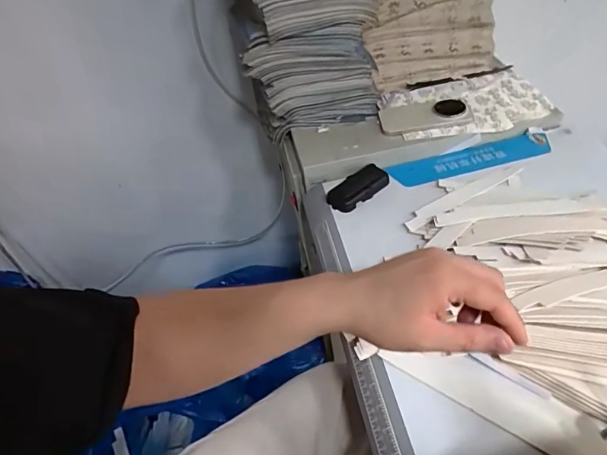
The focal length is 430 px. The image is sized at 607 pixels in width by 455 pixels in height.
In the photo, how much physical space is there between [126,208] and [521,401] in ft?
3.136

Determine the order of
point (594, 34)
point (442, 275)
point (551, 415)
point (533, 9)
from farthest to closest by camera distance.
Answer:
point (594, 34), point (533, 9), point (551, 415), point (442, 275)

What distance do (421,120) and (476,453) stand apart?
0.530 meters

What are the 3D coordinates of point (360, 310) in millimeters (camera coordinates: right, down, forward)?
(45, 64, 330)

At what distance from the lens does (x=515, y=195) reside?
2.094ft

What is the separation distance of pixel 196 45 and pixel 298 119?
0.720 feet

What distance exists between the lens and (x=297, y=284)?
363 mm

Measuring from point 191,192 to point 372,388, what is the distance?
736mm

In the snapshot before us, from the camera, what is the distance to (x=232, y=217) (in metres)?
1.128

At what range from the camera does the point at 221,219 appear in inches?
44.63

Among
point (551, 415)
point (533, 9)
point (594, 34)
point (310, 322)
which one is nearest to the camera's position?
point (310, 322)

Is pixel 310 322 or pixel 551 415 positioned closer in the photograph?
pixel 310 322

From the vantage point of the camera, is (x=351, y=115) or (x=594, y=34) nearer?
(x=351, y=115)

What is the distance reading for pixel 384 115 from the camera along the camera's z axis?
0.769 metres

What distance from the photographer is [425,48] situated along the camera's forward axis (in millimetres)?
787

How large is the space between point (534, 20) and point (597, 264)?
0.733 meters

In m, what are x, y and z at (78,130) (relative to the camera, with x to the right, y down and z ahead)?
(-0.431, -0.188, 0.871)

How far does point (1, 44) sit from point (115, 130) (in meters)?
0.321

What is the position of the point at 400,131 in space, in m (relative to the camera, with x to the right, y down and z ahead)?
(0.171, -0.168, 0.733)

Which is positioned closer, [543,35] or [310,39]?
[310,39]

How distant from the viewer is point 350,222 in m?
0.674

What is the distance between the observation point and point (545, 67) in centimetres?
111.1

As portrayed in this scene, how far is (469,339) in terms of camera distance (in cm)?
31.1
